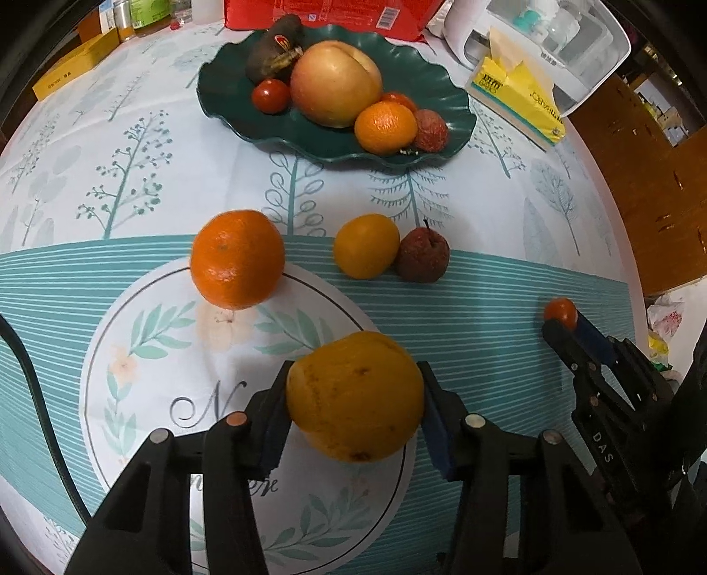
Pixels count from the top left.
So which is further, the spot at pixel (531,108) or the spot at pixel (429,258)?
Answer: the spot at pixel (531,108)
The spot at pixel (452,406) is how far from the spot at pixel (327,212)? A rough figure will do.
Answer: 12 centimetres
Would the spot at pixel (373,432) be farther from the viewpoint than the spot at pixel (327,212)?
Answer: no
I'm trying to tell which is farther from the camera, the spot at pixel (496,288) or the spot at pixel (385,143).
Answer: the spot at pixel (496,288)
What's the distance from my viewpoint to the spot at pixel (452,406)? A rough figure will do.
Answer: 8 centimetres
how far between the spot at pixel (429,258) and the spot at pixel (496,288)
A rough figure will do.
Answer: 7 centimetres
